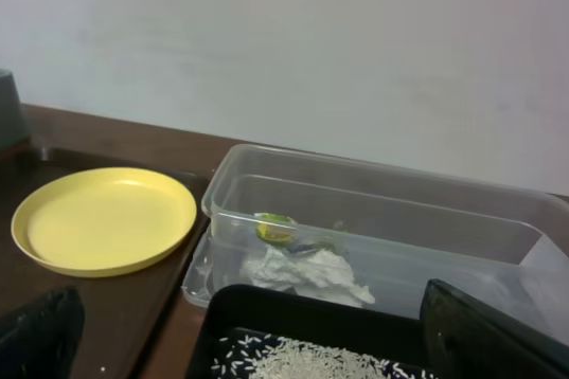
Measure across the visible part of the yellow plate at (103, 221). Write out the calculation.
Physical span ≈ 18.1 cm
Edge pixels: (12, 231), (195, 213)
Span in pixels = √((195 - 12)² + (231 - 213)²) = 184 px
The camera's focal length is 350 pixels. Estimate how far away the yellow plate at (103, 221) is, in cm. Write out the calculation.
Distance from the camera = focal length · physical span / span in pixels = 350 · 18.1 / 184 = 34.4 cm
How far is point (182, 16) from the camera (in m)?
0.541
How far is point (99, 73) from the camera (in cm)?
61.8
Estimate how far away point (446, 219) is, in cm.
34.8
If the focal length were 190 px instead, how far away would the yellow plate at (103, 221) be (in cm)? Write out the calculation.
Distance from the camera = focal length · physical span / span in pixels = 190 · 18.1 / 184 = 18.7 cm
